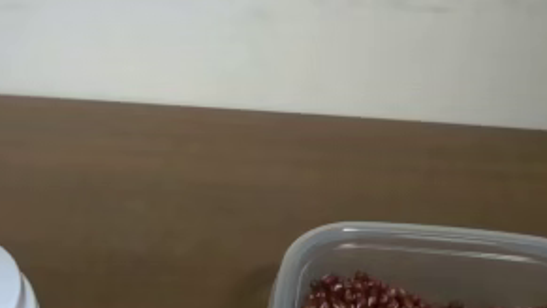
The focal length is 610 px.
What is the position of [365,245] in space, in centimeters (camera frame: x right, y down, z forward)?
(4.7, 4.7, 30.9)

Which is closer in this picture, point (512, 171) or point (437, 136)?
point (512, 171)

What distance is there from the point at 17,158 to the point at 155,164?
11.8 centimetres

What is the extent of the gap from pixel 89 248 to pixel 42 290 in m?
0.05

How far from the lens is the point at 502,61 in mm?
580

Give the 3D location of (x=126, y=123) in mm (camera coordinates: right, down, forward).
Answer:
(-141, -29, 597)

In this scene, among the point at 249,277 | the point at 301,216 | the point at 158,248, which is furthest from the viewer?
the point at 301,216

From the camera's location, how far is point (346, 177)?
51.3 centimetres

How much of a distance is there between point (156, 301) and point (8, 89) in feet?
1.27

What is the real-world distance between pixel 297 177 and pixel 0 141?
272mm

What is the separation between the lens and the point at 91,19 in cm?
61.3

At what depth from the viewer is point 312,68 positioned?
607mm

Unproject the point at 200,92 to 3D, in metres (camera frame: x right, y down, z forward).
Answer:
(-0.074, -0.062, 0.633)

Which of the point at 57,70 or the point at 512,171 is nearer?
the point at 512,171

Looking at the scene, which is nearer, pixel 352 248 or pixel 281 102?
pixel 352 248

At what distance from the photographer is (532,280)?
0.30 metres

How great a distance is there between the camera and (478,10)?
56.3 centimetres

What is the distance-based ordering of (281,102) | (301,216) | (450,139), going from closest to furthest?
(301,216), (450,139), (281,102)

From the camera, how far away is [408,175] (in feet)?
1.69

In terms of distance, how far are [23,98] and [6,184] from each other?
18.5cm

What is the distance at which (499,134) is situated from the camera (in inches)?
23.29

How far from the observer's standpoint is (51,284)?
383mm

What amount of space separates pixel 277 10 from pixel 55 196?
26.5 cm
